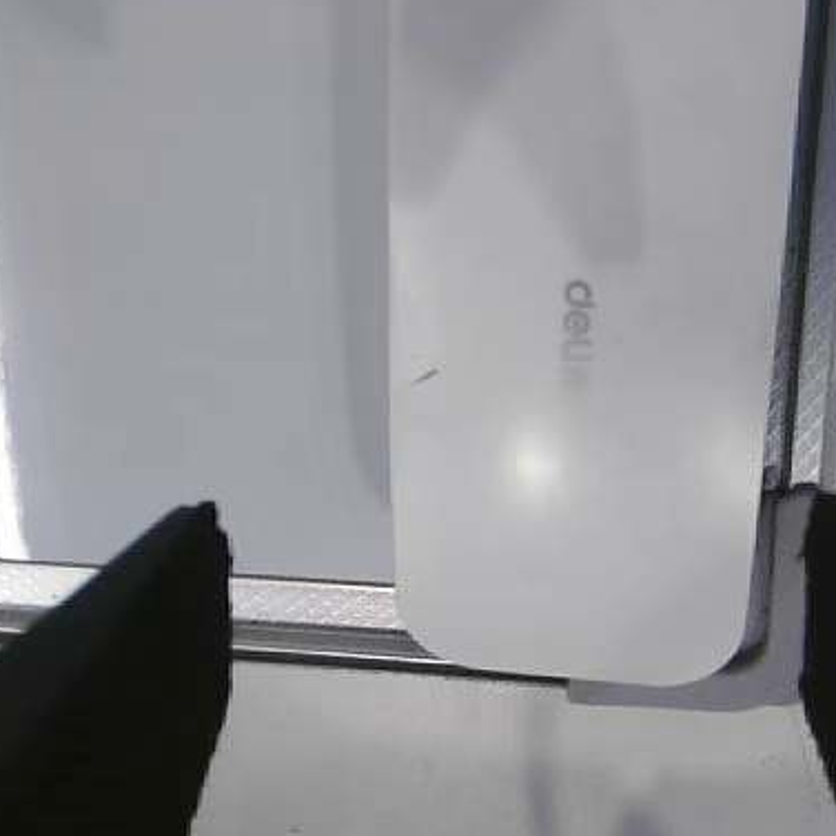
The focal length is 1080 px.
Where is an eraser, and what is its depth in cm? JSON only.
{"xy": [590, 280], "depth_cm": 17.0}
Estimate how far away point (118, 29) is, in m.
0.20
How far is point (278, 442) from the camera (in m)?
0.22
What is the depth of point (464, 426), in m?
0.18
